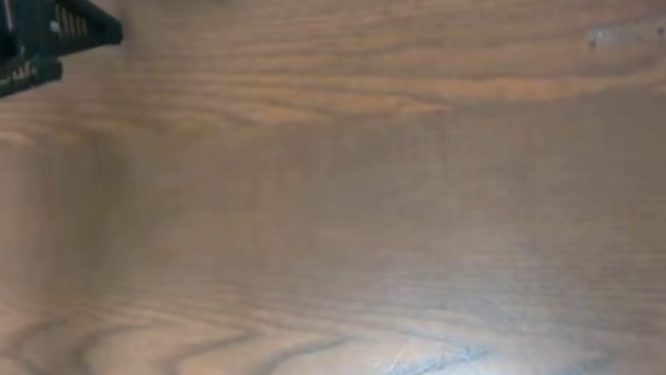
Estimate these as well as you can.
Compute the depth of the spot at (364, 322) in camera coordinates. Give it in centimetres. That's 45.0 cm.
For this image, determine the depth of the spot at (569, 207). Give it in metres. I'd estimate 0.394 m.
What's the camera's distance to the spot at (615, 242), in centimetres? Close to 37.8 cm.
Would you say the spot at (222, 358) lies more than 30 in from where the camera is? no
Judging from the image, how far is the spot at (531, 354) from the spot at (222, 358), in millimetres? Just about 263 mm.
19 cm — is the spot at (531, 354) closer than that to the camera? no
